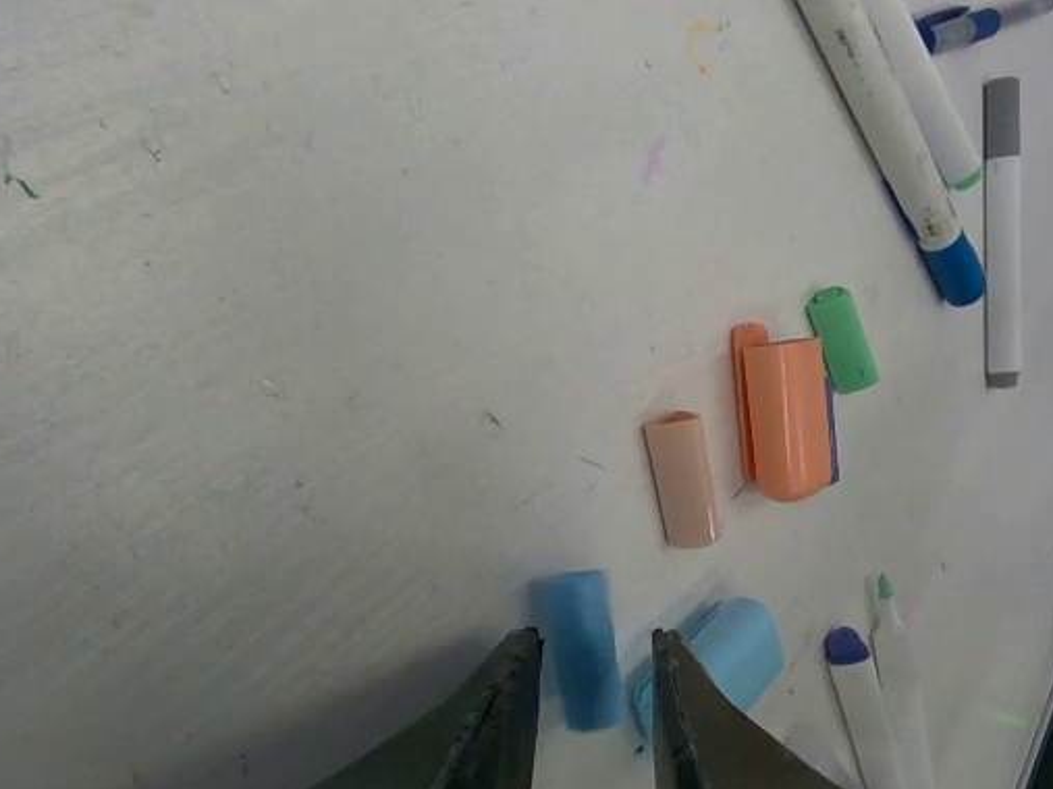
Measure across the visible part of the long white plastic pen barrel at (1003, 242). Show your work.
Physical size ~ 12.1 cm
Endpoints: (1003, 79), (1003, 387)
Apparent size = 387 - 79 = 308 px
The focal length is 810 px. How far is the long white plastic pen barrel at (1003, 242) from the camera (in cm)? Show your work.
Distance = focal length * physical size / apparent size = 810 * 12.1 / 308 = 31.8 cm
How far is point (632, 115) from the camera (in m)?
0.17
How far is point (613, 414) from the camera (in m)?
0.17
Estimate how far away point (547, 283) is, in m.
0.16
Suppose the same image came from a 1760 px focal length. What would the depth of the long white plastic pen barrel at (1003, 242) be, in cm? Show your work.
Distance = focal length * physical size / apparent size = 1760 * 12.1 / 308 = 69.1 cm
